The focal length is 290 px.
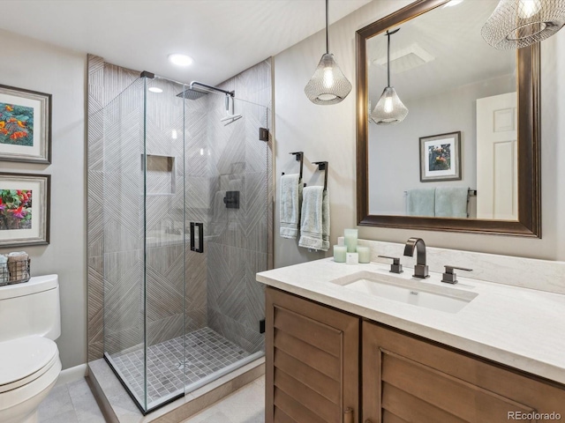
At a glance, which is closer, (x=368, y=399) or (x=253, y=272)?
(x=368, y=399)

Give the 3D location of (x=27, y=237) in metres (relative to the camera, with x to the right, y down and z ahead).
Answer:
(-1.70, 0.17, 1.92)

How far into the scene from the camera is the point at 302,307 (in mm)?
1144

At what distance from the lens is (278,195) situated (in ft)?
7.30

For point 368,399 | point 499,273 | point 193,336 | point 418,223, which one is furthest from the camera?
point 193,336

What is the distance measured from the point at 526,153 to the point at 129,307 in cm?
239

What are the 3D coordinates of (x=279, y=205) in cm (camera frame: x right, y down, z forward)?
(-2, -4, 220)

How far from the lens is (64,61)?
6.81 ft

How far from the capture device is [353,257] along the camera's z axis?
157 cm

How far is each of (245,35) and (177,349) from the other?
2264 millimetres

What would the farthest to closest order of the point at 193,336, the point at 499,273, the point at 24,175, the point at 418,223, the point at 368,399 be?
the point at 193,336, the point at 24,175, the point at 418,223, the point at 499,273, the point at 368,399

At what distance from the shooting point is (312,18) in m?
1.76

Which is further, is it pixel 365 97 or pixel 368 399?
pixel 365 97

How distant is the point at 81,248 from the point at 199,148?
1.16 metres

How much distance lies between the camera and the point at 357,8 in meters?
1.68

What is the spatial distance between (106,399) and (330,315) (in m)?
1.59

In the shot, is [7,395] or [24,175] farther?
[24,175]

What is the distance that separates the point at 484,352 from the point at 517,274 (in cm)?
64

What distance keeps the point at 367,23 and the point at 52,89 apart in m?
2.16

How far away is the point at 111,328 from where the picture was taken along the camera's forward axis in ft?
7.11

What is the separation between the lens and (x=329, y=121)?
72.5 inches

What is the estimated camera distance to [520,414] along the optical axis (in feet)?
2.14

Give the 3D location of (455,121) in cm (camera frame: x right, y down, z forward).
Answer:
(81, -42, 134)
